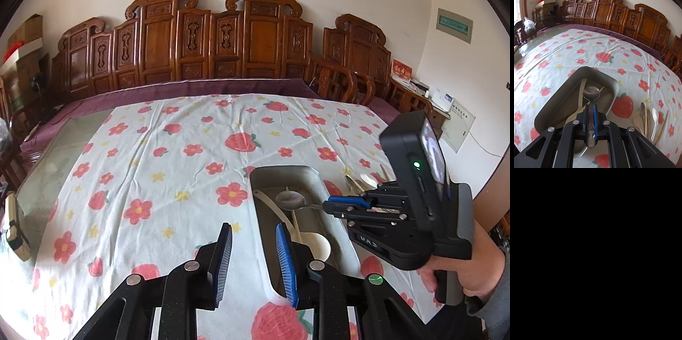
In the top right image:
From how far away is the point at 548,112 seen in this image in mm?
156

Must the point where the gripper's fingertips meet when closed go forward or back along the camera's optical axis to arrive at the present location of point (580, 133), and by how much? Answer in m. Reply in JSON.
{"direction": "back", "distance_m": 0.063}

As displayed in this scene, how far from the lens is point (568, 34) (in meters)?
0.502

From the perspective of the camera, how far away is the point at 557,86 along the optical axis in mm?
230

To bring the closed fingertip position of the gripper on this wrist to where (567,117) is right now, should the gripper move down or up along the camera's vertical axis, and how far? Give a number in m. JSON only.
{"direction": "down", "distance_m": 0.045}

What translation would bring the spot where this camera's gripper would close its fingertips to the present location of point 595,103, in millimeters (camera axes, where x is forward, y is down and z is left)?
(87, 11, -4)

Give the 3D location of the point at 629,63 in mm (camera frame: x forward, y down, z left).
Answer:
(349, -100, -152)

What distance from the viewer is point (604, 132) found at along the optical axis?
6.9cm

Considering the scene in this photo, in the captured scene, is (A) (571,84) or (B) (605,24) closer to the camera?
(A) (571,84)

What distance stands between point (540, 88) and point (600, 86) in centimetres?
20.3

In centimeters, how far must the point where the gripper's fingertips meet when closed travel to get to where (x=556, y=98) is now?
9.7

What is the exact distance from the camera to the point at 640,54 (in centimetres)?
42.8

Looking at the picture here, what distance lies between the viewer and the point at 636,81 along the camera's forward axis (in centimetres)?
28.4

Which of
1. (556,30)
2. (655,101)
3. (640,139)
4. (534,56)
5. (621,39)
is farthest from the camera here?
(621,39)

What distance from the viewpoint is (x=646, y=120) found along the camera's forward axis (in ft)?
0.636

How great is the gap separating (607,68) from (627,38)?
0.881 meters

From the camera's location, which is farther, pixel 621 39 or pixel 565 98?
pixel 621 39

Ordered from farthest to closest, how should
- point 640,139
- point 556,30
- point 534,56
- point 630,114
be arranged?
point 556,30 → point 534,56 → point 630,114 → point 640,139

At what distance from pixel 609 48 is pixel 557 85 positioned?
322 millimetres

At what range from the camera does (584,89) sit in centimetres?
17.2

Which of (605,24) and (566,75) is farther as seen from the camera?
(605,24)

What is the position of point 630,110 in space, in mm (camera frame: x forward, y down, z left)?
(214, 78, -100)

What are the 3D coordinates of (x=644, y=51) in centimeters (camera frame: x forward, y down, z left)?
(47.4, -23.7, -33.7)

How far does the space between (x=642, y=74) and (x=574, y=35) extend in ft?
1.678

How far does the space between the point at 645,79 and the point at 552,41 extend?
0.589m

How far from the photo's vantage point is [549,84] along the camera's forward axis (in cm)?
22.9

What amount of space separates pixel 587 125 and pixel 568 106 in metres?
0.138
